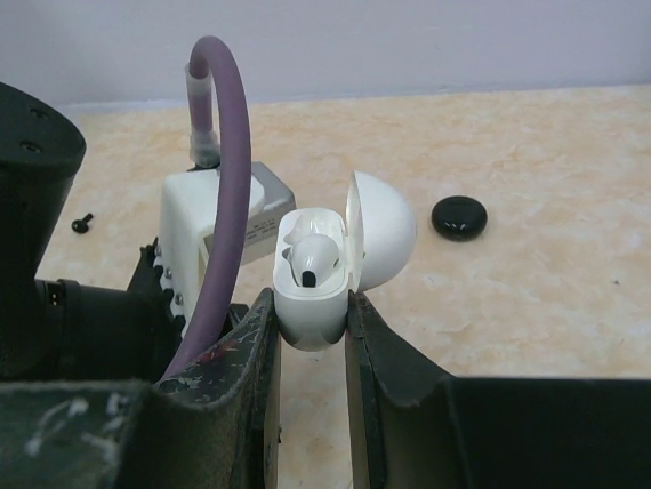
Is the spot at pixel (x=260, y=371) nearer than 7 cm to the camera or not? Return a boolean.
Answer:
false
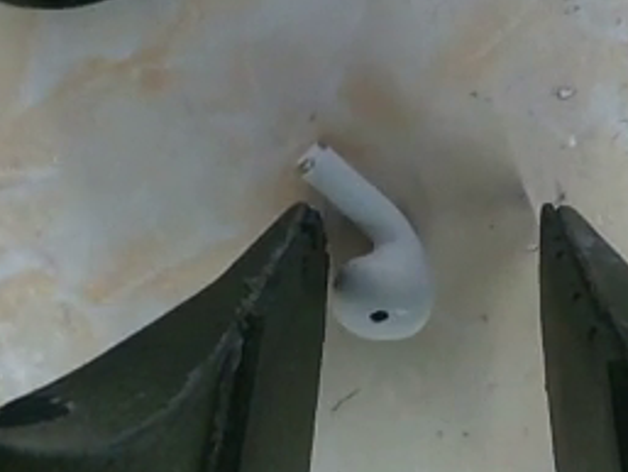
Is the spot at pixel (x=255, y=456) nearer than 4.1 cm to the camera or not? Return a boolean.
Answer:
false
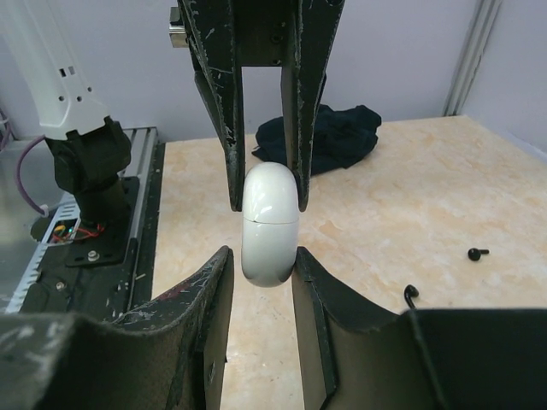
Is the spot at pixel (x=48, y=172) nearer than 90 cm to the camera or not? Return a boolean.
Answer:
true
